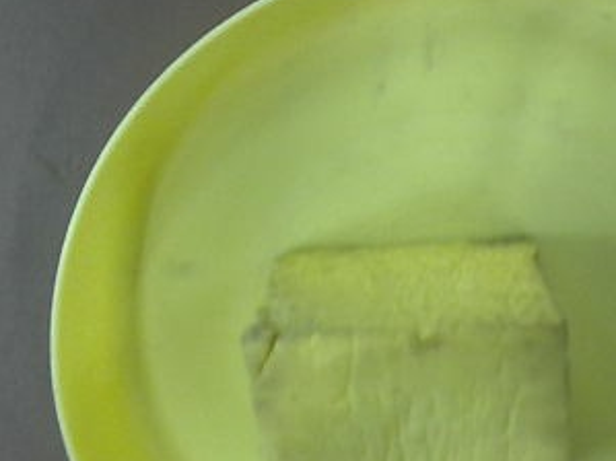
Prompt: What depth would a depth sensor at the camera report for the yellow block at (423, 451), in mm?
Response: That's 166 mm.

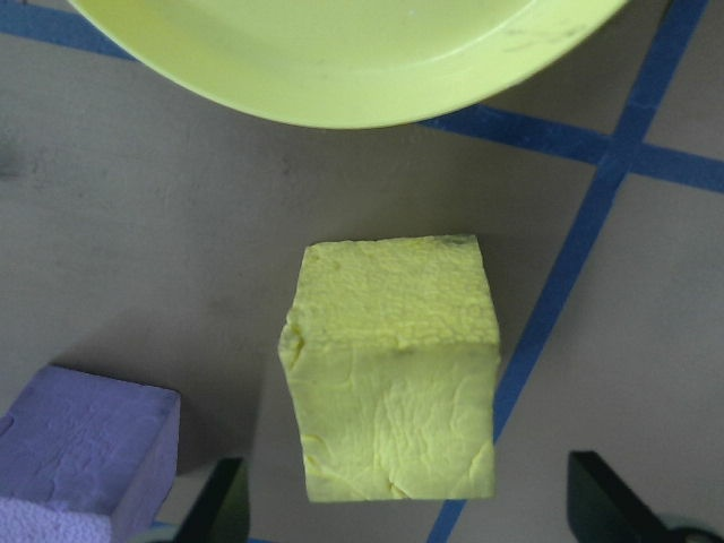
Prompt: What depth would a depth sensor at the camera report for the yellow block at (390, 367), in mm?
Response: That's 136 mm.

